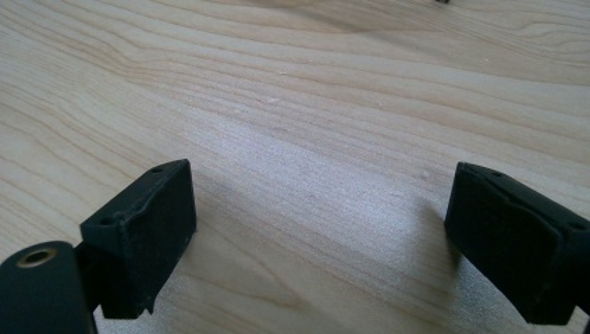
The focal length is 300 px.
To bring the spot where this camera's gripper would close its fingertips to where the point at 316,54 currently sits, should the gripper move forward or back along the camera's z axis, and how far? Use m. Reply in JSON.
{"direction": "forward", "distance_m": 0.022}

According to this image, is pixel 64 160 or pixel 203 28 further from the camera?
pixel 203 28

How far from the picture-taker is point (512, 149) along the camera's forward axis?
113 mm

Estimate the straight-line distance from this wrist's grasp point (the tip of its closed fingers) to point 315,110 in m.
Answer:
0.030

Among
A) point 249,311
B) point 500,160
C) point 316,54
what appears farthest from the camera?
point 316,54

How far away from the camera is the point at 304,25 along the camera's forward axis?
0.143m

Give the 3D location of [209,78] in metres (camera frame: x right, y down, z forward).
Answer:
(-0.036, -0.037, 0.128)

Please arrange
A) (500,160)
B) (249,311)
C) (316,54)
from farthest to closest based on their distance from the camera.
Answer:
(316,54) > (500,160) > (249,311)

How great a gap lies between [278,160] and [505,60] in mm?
111

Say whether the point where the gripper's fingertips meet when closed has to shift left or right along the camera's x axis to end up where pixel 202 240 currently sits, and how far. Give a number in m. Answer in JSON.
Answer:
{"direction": "left", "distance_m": 0.039}

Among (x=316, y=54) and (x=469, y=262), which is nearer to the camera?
(x=469, y=262)

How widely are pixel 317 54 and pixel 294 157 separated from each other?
0.053m

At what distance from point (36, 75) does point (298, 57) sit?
0.372ft

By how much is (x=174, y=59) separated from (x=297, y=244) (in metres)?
0.097

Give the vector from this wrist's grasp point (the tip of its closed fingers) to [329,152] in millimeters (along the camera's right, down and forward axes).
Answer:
(4, -12, 0)

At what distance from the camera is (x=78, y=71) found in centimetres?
13.0

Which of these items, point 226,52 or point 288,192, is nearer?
point 288,192

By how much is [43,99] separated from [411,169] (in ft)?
0.490

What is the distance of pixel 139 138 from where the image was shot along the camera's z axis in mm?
115

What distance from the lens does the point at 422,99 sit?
123 mm

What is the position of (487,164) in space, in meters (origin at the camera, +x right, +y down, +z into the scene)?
(0.071, -0.001, 0.110)

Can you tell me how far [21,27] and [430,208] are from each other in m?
0.197

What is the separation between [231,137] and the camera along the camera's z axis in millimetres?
115

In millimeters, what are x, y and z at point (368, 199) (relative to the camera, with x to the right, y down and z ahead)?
(25, 11, 104)

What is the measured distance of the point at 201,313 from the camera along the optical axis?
0.089 metres

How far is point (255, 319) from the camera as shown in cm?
8.8

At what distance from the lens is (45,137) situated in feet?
0.380
